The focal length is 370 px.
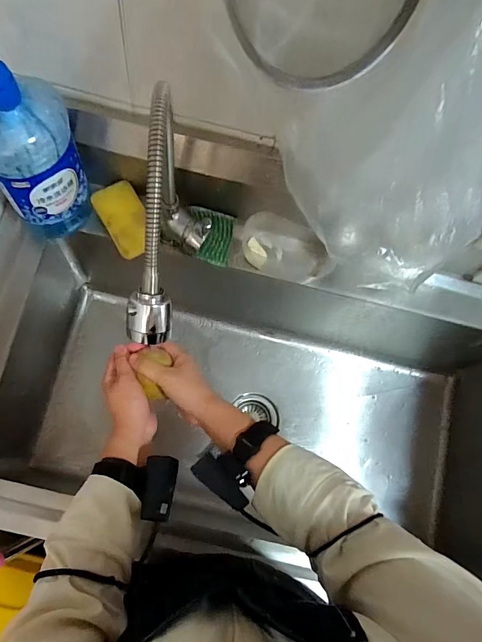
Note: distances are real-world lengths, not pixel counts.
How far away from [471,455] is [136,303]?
2.366 ft

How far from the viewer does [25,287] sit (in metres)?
0.565

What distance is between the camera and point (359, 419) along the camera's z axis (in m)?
0.839

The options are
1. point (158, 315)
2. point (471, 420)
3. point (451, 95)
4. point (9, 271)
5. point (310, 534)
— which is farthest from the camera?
point (471, 420)

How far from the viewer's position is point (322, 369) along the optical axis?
0.829 meters

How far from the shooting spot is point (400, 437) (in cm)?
83.3

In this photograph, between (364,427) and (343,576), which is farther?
(364,427)

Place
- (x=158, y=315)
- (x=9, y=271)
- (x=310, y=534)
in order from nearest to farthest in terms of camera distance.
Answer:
(x=310, y=534)
(x=158, y=315)
(x=9, y=271)

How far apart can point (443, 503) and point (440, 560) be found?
0.557 m

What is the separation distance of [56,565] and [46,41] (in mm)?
608

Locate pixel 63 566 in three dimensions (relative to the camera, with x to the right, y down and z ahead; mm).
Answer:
(-164, 226, 279)

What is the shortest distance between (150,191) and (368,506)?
34.7 cm

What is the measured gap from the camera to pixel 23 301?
0.560 metres

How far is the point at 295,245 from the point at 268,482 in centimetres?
41.0

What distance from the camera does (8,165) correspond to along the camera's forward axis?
46.0cm

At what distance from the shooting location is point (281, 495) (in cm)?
34.9

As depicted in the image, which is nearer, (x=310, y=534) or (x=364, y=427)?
(x=310, y=534)

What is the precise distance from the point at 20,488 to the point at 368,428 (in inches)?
27.80

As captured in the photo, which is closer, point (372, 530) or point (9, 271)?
point (372, 530)

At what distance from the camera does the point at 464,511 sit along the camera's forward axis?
0.689m

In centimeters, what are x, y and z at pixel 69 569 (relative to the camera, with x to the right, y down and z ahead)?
(-15.8, 23.0, 28.0)

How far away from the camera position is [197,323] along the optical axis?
82.8cm

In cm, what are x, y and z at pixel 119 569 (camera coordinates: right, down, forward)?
(-12.1, 25.0, 31.0)
